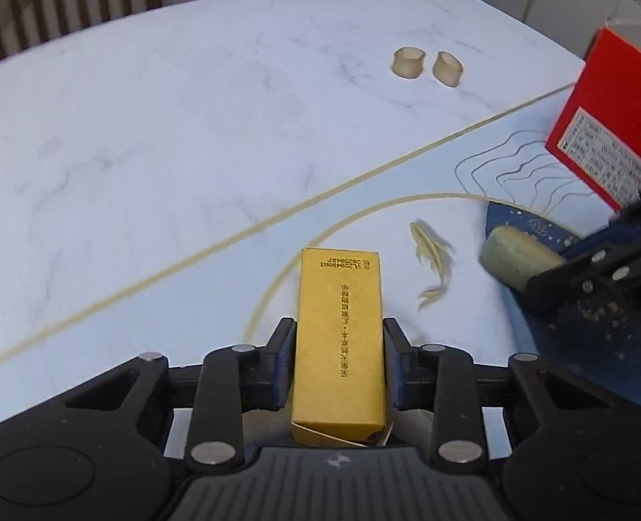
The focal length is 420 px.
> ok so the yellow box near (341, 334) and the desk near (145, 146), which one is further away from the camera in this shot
I'd go with the desk.
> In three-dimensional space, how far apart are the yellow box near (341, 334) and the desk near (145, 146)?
I get 17.5 centimetres.
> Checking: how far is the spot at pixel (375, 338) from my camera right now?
Roughly 13.8 centimetres.
